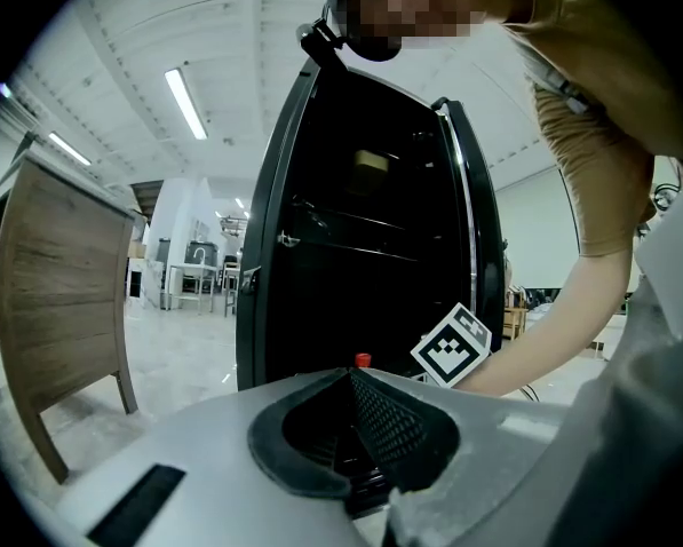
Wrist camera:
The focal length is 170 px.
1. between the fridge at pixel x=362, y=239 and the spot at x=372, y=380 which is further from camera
fridge at pixel x=362, y=239
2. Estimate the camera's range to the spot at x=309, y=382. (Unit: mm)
82
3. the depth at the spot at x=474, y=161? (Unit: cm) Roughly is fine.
26
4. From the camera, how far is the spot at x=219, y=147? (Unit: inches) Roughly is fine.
89
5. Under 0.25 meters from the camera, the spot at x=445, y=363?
Yes
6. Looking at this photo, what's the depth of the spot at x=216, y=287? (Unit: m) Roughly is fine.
2.98
